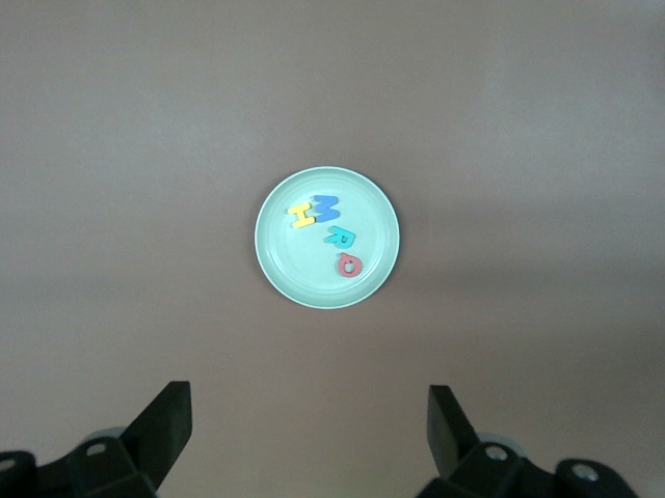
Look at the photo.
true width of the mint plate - 20.0cm
